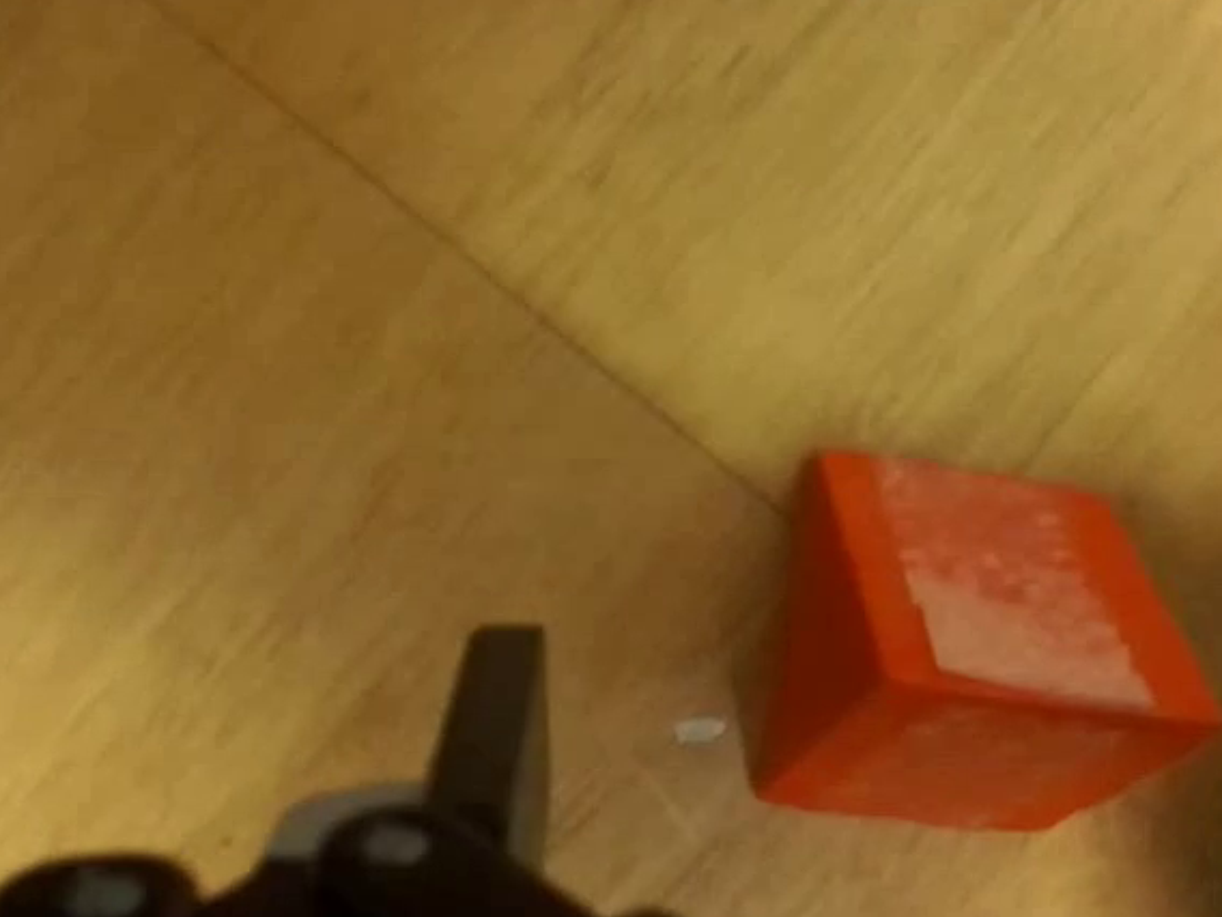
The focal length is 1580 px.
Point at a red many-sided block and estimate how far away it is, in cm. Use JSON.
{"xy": [988, 681], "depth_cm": 16.4}
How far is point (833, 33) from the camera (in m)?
0.193
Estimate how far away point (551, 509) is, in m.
0.192
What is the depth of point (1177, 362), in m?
0.206
